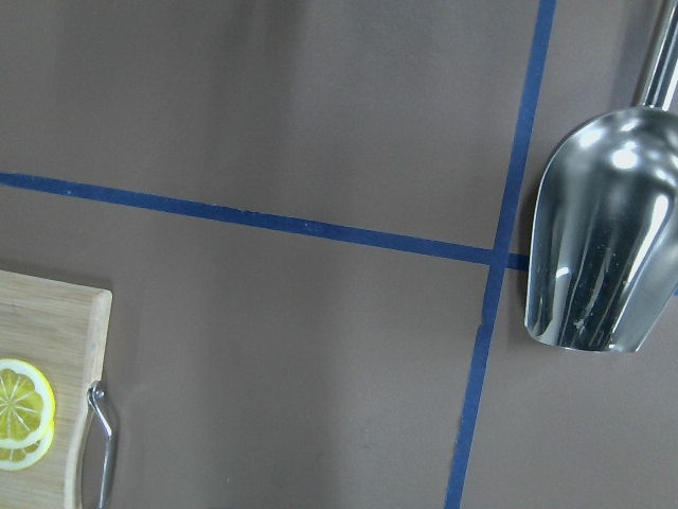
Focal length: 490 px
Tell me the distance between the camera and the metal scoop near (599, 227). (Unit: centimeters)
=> The camera is separated from the metal scoop near (599, 227) by 29.6 cm.
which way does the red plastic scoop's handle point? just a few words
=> the scoop is silver metal, handle points up
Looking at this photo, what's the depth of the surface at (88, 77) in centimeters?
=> By my estimate, the surface at (88, 77) is 32.6 cm from the camera.
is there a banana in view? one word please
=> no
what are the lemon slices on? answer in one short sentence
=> the lemon slices are on a light wooden board or tray.
